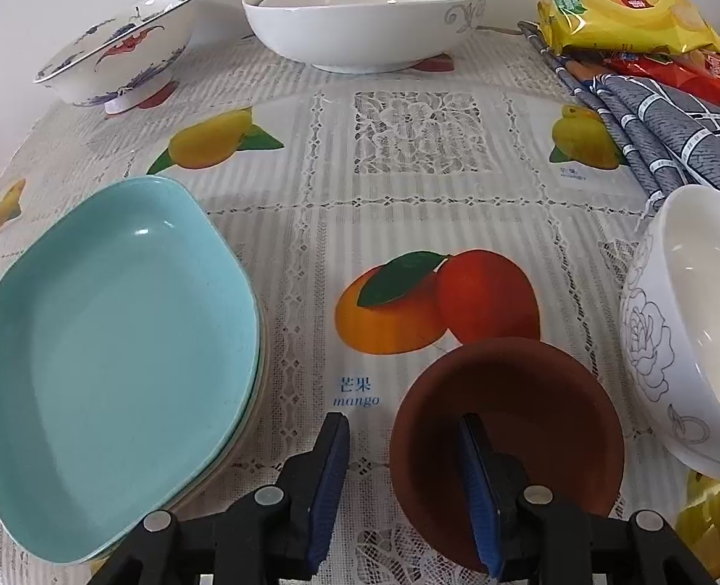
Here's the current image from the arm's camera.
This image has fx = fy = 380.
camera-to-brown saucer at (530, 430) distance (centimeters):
11.2
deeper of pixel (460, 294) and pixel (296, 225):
pixel (296, 225)
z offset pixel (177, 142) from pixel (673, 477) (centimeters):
11.4
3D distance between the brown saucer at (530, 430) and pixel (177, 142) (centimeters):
25.2
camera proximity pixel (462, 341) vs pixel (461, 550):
pixel (461, 550)
